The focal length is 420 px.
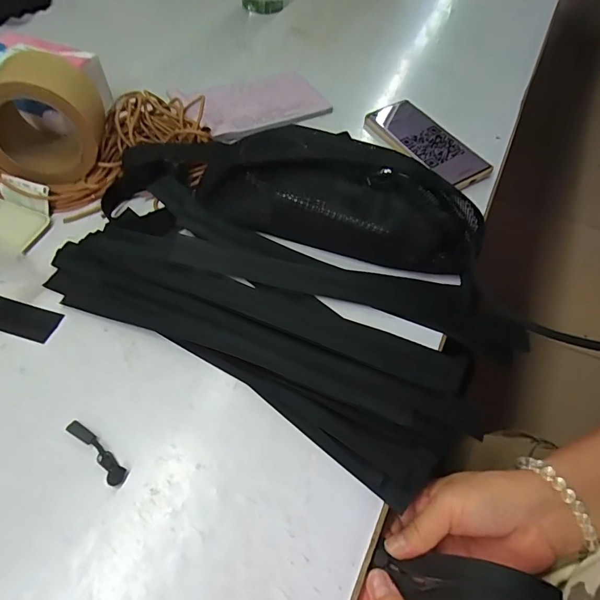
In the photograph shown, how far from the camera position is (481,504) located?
0.285m

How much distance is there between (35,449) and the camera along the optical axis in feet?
1.032

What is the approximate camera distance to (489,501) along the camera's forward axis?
11.24 inches

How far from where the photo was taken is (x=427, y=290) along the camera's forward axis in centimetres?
41.1

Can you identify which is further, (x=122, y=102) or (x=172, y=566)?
(x=122, y=102)

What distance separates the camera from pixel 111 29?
0.690 meters

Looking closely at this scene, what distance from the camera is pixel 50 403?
13.12 inches

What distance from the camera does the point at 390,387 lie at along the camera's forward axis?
0.346 m

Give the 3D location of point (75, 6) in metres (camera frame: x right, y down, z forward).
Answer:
(-0.372, -0.487, 0.694)

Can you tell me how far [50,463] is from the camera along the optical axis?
31.0 centimetres

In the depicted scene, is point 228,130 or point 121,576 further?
point 228,130

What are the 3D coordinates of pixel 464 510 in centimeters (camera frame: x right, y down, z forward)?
(11.2, 14.4, 28.6)

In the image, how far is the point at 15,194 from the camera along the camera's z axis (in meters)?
0.426

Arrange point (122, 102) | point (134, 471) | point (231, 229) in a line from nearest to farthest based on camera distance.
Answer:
point (134, 471) < point (231, 229) < point (122, 102)

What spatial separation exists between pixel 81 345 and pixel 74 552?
157mm

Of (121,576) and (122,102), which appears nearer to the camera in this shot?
(121,576)

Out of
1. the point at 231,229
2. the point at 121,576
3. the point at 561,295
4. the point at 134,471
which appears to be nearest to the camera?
the point at 121,576

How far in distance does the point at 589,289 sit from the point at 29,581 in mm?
2177

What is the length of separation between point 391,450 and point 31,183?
42.3 cm

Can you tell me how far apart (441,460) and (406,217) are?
214 millimetres

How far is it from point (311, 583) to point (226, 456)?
0.338 feet

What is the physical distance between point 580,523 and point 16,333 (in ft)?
1.479

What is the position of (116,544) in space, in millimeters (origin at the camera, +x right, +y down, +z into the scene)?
(-124, 166, 283)
